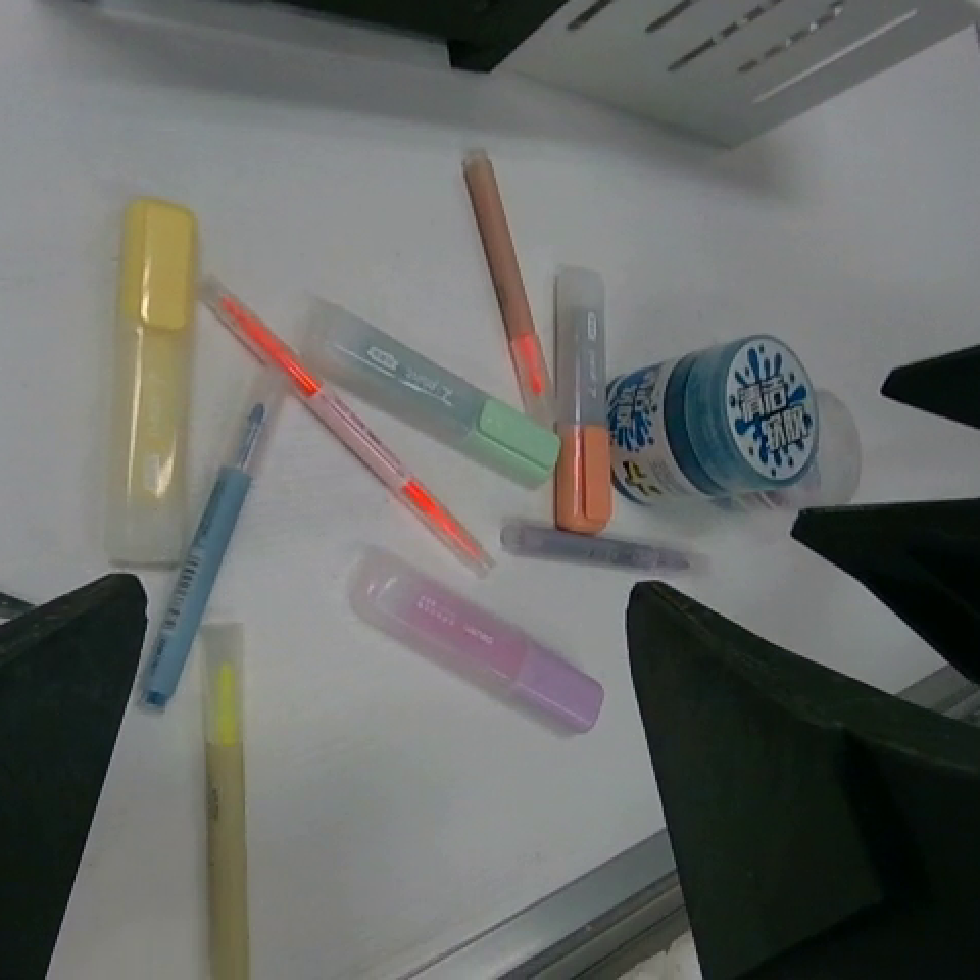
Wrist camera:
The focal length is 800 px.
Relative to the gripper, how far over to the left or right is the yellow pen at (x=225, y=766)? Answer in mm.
Left by 54 millimeters
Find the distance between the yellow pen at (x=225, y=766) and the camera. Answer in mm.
256 millimeters
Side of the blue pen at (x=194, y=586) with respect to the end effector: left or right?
Left
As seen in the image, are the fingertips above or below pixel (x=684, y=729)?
Above
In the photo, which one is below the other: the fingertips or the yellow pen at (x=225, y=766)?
The yellow pen at (x=225, y=766)
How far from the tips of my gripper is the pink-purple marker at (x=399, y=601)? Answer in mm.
140 millimeters
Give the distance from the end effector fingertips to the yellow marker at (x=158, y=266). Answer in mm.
154 millimeters
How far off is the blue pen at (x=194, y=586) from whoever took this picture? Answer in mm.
254 millimeters
